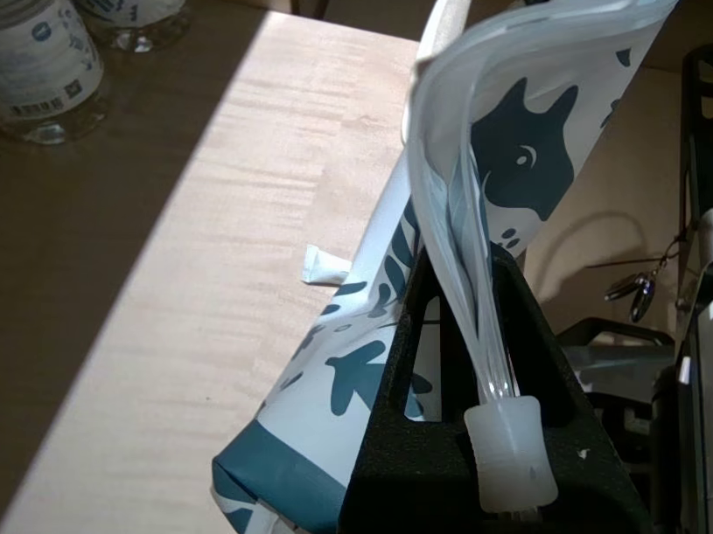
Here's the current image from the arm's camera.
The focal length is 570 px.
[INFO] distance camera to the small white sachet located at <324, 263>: 12.0 inches
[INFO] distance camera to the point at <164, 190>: 13.3 inches
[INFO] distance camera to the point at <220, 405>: 10.8 inches
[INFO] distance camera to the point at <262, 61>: 15.4 inches
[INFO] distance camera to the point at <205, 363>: 11.3 inches
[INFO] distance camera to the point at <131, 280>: 12.2 inches
